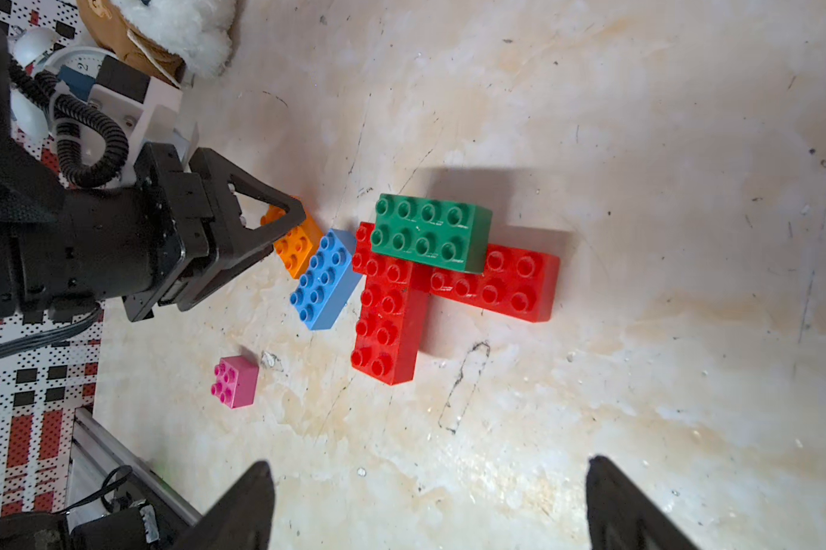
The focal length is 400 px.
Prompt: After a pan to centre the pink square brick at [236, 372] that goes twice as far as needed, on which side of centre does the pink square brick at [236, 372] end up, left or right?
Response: right

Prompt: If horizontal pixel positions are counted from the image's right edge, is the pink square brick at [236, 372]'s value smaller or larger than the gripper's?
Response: larger

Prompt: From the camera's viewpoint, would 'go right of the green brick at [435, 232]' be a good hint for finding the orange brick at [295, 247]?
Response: no

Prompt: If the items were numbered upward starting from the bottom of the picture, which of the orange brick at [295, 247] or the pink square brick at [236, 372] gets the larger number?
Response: the orange brick

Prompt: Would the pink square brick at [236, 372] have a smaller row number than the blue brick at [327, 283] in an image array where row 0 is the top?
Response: no

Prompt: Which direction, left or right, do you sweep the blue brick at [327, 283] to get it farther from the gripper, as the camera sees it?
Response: left

